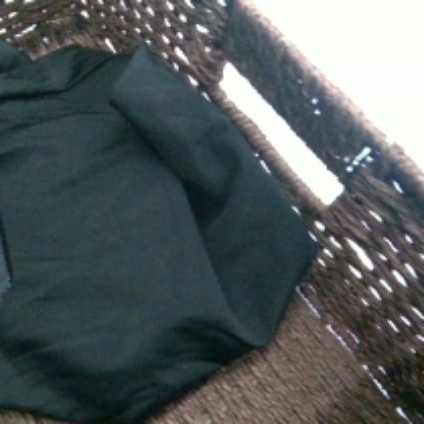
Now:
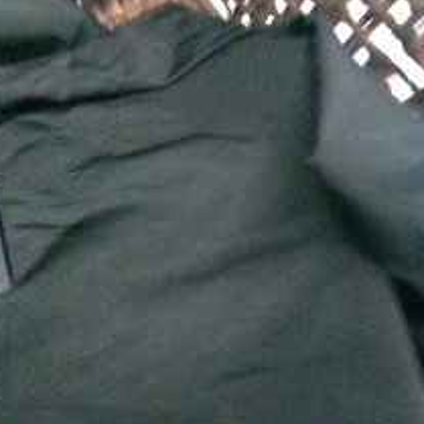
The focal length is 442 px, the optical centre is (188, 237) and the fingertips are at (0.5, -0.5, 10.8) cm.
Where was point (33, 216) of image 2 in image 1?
out of view
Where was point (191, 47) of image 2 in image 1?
[81, 67]
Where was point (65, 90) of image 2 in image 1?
[0, 89]
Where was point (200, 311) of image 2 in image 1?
[71, 201]
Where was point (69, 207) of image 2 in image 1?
out of view
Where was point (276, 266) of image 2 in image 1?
[113, 173]
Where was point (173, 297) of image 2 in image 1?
[57, 194]
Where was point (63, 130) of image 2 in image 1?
out of view
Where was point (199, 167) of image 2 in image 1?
[75, 127]
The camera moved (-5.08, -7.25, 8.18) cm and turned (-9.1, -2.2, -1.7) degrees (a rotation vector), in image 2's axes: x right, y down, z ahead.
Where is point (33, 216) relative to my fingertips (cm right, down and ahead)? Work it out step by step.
In image 1: out of view, so can't triangulate
Depth: about 13.1 cm
Right of the camera = (x - centre x) * depth / focal length = (33 - 188) * 13.1 / 442 = -4.6 cm
Down from the camera = (y - centre y) * depth / focal length = (216 - 237) * 13.1 / 442 = -0.6 cm
From the fingertips = (right, down, depth) - fingertips = (-4.6, -0.6, 13.1) - (0.5, -0.5, 10.8) = (-5.1, -0.1, 2.3) cm
Between the fingers? no
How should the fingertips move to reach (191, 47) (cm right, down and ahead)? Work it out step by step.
In image 1: (81, 67)
Lens distortion: small
Without the rotation = (81, 67) rotated by (9.1, 2.2, 1.7) degrees = (98, -21)
Parallax in x = 98 - 191 = -93 px
Pixels from centre = 98 - 188 = -90 px
Depth = (focal length * move right - pixels from centre * move ahead) / parallax = (442 * (-5.08) - (-90) * 8.18) / (-93) = (-2245.36 - (-736.2)) / (-93) = -1509.16 / (-93) = 16.2 cm
Right of the camera = (x - centre x) * depth / focal length = (191 - 188) * 16.2 / 442 = 0.1 cm
Down from the camera = (y - centre y) * depth / focal length = (47 - 237) * 16.2 / 442 = -7.0 cm
From the fingertips = (right, down, depth) - fingertips = (0.1, -7.0, 16.2) - (0.5, -0.5, 10.8) = (-0.4, -6.5, 5.4) cm
Between the fingers? no
